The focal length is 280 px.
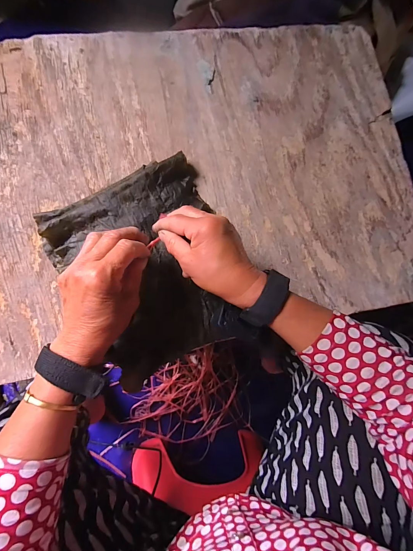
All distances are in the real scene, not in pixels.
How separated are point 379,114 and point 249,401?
2.218 feet

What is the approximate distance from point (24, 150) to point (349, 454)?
557mm

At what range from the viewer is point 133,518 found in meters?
0.346

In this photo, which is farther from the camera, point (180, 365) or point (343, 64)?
point (180, 365)

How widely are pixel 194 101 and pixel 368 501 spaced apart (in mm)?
553

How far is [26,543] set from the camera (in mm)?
200

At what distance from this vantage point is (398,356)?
276 mm

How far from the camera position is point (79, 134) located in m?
0.359

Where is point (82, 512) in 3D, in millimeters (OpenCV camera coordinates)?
(-141, 264, 287)

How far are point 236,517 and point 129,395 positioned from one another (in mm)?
437

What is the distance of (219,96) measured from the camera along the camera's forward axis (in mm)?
412

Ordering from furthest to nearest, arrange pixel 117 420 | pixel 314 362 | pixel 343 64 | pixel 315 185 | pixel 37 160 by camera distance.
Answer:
pixel 117 420 → pixel 343 64 → pixel 315 185 → pixel 37 160 → pixel 314 362

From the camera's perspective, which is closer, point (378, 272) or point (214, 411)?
point (378, 272)

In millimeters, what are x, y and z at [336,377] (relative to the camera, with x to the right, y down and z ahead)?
(124, 102, 283)

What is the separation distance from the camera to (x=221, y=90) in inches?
16.30

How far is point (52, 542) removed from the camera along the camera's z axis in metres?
0.243

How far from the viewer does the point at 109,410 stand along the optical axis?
0.672 metres

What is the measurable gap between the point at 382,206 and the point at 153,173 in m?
0.343

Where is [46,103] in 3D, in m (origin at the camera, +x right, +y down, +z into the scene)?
(-0.220, -0.231, 0.356)

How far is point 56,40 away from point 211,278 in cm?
40.4

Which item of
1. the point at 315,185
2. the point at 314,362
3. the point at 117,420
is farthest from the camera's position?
the point at 117,420

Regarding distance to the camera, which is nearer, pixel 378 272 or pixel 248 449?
pixel 378 272

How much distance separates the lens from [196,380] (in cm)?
71.7
